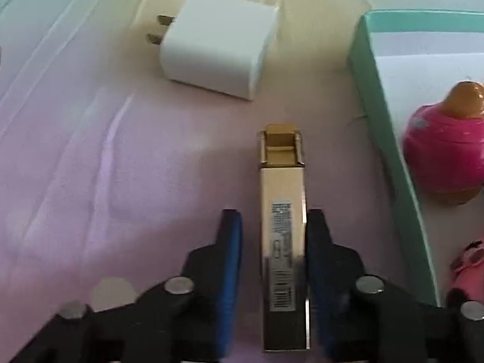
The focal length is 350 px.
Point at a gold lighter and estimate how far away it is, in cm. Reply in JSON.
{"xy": [284, 282], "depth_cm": 10.4}
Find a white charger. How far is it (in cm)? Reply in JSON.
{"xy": [214, 47], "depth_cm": 13.9}
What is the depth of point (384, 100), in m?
0.121
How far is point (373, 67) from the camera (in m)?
0.130
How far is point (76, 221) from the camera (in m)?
0.122
